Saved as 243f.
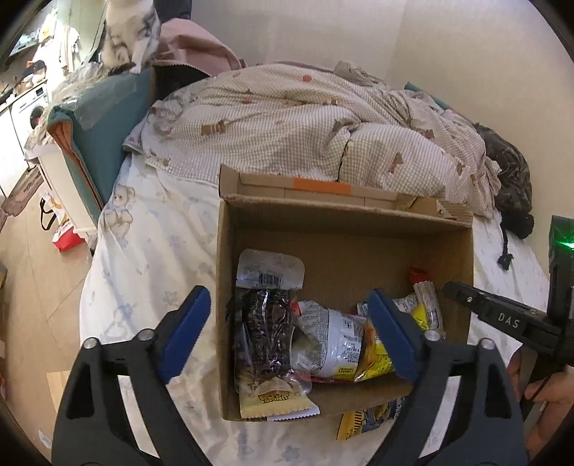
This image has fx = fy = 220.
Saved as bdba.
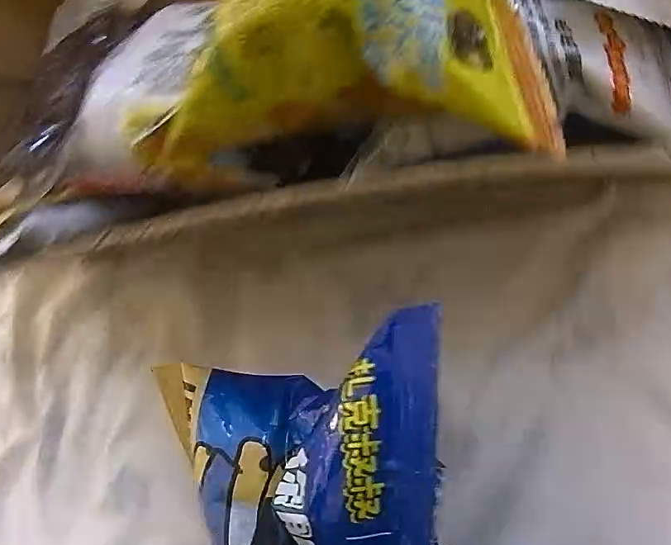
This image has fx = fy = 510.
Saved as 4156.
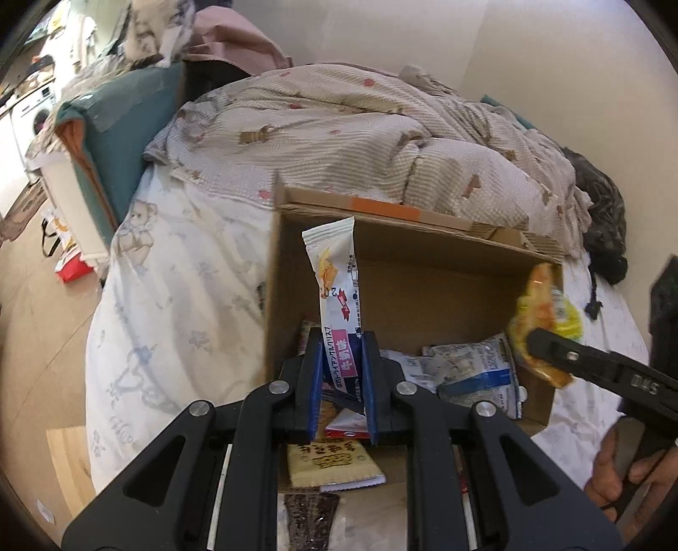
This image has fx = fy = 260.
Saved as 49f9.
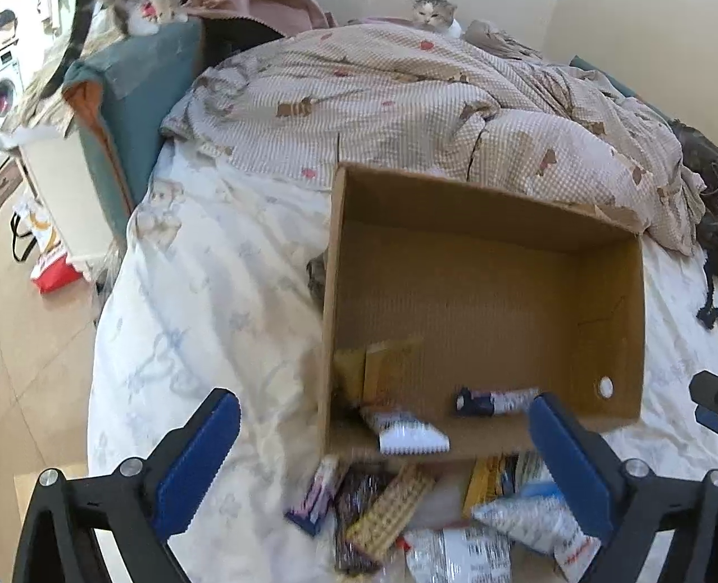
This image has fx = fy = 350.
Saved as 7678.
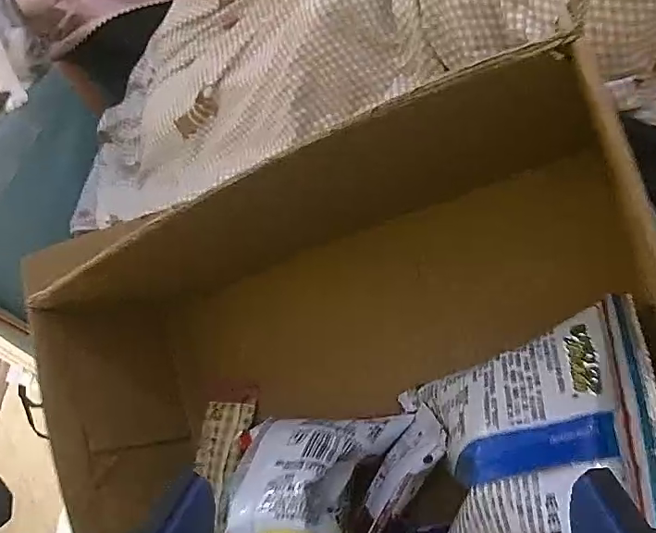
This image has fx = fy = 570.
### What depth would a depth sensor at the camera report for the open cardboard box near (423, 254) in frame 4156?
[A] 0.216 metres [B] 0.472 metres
A

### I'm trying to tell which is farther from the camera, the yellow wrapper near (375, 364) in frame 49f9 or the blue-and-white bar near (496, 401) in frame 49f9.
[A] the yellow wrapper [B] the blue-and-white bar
B

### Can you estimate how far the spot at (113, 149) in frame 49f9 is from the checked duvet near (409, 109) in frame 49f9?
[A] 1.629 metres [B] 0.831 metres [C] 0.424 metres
C

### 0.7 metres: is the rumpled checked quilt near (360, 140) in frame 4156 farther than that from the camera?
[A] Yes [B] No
B

